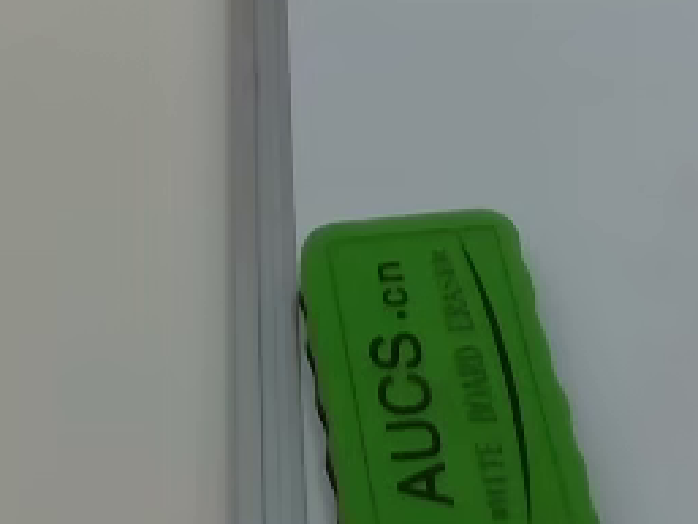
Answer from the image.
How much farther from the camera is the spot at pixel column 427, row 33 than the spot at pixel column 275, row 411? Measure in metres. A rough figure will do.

0.09

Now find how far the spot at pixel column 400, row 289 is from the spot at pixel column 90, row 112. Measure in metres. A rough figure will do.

0.12

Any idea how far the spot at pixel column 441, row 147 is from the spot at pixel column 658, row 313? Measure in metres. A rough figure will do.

0.08

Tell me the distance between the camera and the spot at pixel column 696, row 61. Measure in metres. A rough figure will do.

0.49

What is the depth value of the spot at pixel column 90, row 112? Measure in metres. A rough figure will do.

0.46

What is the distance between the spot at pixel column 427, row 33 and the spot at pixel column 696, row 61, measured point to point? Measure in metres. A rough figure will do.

0.08

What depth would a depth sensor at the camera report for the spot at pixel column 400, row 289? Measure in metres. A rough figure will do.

0.40

